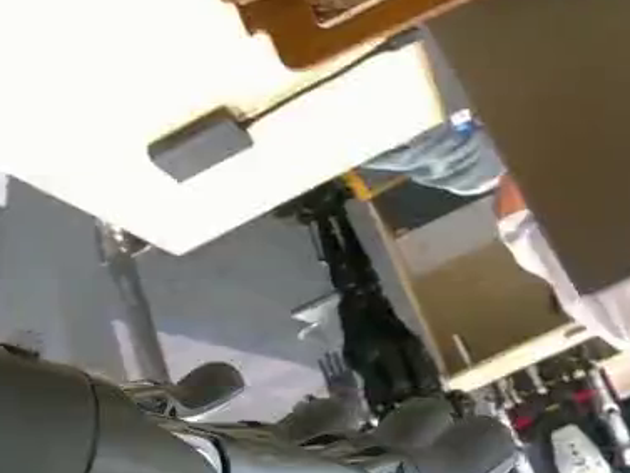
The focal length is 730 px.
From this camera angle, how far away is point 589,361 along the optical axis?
396.0cm

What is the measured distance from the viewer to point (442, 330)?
2591 mm

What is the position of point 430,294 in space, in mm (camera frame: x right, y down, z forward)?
(431, 218, 2699)

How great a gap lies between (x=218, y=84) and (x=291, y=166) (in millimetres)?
153

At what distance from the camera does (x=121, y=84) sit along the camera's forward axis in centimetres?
45.7

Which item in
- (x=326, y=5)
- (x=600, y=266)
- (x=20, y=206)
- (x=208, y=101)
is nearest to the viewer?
(x=326, y=5)

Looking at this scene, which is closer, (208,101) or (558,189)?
(558,189)

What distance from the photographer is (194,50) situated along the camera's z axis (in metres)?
0.46

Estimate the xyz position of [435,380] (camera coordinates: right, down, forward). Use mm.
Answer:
(379, 452, 2273)

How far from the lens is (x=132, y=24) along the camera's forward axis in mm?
416

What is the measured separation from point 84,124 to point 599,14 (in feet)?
1.06

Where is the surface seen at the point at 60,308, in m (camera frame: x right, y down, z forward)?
(-0.504, 0.143, 1.443)

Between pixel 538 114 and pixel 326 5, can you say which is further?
pixel 538 114

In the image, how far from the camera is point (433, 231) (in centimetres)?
288.3

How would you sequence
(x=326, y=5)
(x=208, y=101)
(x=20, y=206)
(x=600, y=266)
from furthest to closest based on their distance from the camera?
(x=20, y=206) → (x=208, y=101) → (x=600, y=266) → (x=326, y=5)

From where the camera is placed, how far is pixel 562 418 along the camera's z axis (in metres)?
3.73

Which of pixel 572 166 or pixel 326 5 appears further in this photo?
pixel 572 166

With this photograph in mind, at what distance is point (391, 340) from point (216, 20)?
1784 millimetres

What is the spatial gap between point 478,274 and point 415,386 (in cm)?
73.4

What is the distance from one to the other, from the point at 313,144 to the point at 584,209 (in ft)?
1.03

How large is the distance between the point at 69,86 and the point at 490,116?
250mm

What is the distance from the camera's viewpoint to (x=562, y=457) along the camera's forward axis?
3.62 metres

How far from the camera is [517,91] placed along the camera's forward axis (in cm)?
38.8
